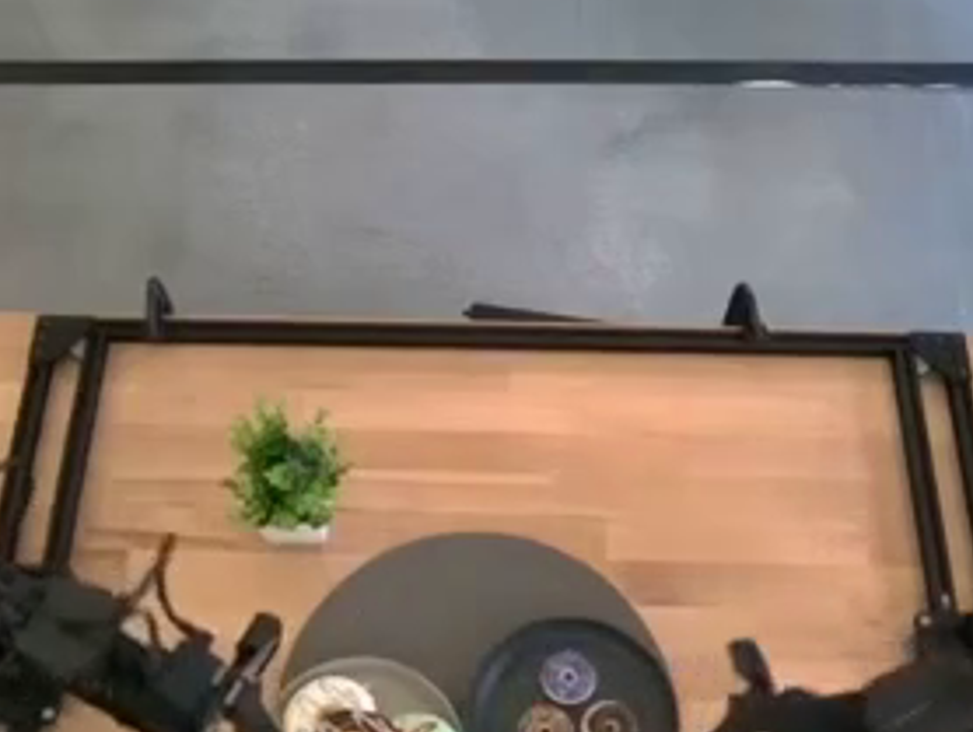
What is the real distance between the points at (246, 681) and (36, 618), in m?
0.162
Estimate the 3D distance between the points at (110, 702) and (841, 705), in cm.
51.3
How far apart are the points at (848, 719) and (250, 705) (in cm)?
42.0
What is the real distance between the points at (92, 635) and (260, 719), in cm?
14.1
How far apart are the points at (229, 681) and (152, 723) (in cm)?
7.1
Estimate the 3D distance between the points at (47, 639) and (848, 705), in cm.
54.1
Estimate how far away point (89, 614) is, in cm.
72.3
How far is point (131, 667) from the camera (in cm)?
78.7
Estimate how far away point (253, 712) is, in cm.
79.5
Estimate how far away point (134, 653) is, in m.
0.795
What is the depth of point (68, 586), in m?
0.730
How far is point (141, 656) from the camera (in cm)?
79.4
